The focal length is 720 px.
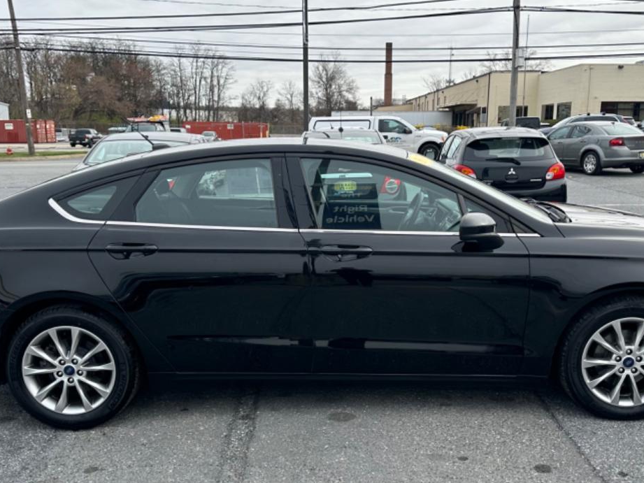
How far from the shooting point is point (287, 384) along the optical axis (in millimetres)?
4600

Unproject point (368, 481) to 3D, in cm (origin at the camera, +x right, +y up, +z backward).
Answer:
(22, -114, -337)

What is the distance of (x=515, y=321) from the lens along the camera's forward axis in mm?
3966

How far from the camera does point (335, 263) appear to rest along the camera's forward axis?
394 cm

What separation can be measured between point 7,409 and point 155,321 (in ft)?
3.92

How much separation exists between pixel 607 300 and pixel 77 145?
58.6m

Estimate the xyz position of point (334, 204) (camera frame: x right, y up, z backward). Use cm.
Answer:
(7, 21, -406)

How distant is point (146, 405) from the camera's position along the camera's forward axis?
172 inches

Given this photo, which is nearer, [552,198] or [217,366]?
[217,366]

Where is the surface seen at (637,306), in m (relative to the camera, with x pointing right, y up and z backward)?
(1.76, -0.36, -3.94)

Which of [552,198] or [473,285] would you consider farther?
[552,198]

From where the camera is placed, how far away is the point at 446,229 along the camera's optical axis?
4020 mm

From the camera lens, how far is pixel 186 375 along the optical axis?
161 inches

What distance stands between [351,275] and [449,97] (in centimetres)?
7580

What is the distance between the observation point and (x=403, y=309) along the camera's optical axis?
13.0ft

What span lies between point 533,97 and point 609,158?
4183 cm

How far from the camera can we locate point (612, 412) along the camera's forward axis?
3981 mm

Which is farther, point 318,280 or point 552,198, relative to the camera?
point 552,198

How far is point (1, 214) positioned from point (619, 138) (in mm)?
19422

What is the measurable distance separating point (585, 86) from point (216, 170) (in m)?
52.0

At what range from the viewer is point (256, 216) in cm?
407
